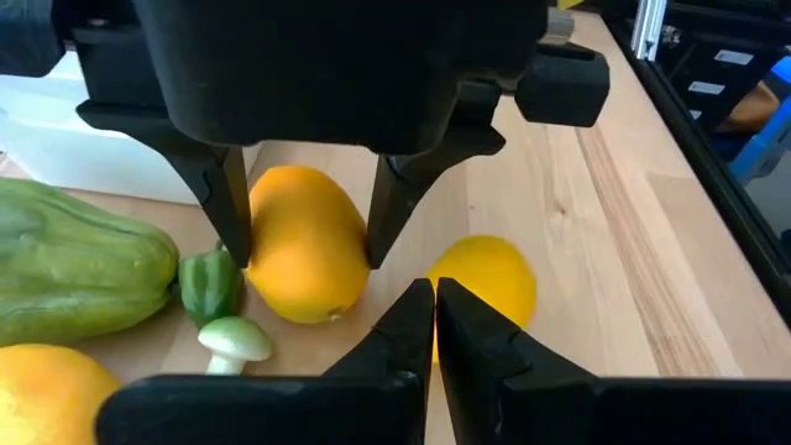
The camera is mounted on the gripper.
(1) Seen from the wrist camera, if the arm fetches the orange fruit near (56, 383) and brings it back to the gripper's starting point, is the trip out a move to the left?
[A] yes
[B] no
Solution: [A]
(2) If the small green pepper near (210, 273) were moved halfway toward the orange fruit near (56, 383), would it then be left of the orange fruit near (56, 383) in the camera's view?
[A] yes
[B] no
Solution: [B]
